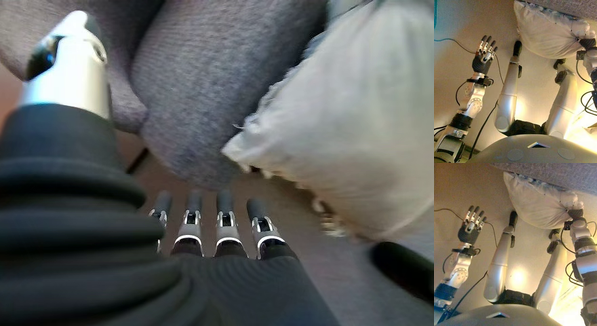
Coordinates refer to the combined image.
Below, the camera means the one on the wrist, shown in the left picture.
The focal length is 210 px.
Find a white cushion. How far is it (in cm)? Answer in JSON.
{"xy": [366, 129], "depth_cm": 29.6}
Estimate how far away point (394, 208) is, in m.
0.366
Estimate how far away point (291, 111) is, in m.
0.326
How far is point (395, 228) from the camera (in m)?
0.419
